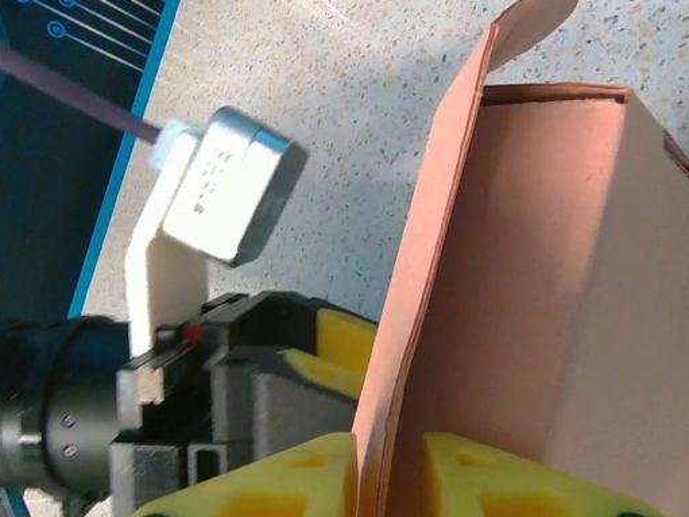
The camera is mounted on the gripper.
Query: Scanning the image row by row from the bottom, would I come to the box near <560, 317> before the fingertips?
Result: No.
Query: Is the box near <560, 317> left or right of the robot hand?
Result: Right for the box near <560, 317>.
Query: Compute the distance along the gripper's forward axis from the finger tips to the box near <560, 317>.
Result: 0.3 inches or so.
